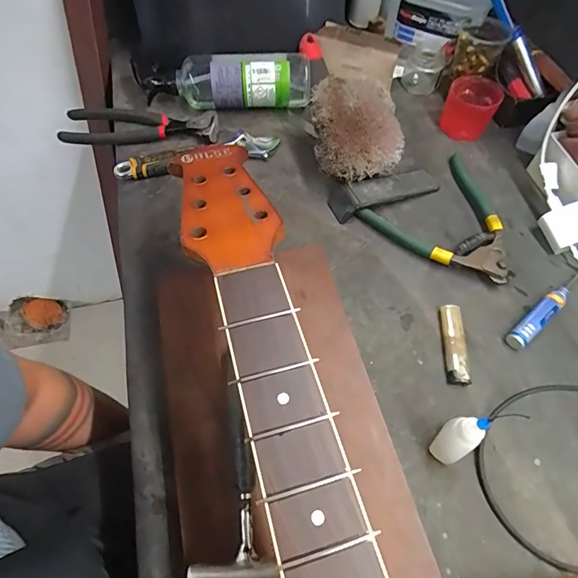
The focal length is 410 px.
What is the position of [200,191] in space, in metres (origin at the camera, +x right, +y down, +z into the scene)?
(-0.074, -0.081, 0.341)

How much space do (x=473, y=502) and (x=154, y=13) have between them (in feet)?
2.287

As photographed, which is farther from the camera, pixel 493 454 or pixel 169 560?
pixel 493 454

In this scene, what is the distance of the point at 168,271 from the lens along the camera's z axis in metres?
0.432

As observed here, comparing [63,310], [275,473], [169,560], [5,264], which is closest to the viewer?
[275,473]

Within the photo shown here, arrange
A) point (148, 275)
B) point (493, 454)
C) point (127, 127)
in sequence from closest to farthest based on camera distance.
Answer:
point (493, 454) → point (148, 275) → point (127, 127)

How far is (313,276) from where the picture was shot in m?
0.419

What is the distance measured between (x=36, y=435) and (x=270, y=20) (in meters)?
0.780

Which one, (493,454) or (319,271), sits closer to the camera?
(493,454)

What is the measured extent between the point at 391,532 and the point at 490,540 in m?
0.091

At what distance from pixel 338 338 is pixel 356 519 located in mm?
194

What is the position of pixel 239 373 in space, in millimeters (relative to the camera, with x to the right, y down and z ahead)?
(-29, 49, 237)

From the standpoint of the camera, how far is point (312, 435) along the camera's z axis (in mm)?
222

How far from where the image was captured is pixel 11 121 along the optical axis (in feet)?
2.283

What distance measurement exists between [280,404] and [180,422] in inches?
5.98

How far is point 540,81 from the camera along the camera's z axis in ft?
1.816

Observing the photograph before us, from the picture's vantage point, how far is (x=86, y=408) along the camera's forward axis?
1.628 ft

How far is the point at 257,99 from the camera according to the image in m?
0.546

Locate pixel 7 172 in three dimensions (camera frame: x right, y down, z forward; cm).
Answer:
(-55.2, -22.9, 80.0)

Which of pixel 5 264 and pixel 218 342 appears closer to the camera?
pixel 218 342

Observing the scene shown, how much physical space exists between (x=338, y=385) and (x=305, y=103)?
1.338 ft

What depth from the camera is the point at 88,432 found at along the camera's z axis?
1.656ft

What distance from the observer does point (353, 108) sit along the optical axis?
46.2cm
